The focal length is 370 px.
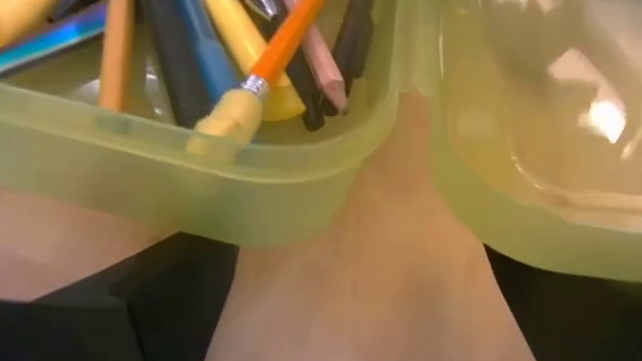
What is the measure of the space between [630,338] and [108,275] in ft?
0.304

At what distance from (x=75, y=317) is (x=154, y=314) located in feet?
0.057

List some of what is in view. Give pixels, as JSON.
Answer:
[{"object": "translucent yellow-green plastic case", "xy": [554, 165]}]

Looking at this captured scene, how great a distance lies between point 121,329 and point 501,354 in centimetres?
10.0

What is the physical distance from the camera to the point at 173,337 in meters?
0.075

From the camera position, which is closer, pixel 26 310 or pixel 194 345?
pixel 26 310

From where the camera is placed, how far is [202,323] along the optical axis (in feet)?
0.286

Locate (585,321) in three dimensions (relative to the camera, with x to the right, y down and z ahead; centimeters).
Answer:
(5.1, 2.7, 7.0)

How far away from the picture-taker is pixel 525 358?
0.347 ft

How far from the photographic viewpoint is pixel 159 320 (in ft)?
0.229

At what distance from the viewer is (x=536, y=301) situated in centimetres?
8.4

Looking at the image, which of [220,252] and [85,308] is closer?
[85,308]

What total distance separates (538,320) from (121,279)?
89 mm

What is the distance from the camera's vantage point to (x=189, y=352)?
8.2 centimetres

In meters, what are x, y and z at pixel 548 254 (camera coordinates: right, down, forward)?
(0.050, 0.016, 0.081)

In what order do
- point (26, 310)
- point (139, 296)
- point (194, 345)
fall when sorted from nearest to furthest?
point (26, 310) → point (139, 296) → point (194, 345)

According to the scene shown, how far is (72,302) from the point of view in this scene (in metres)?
0.058

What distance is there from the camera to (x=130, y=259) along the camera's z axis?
0.076 m
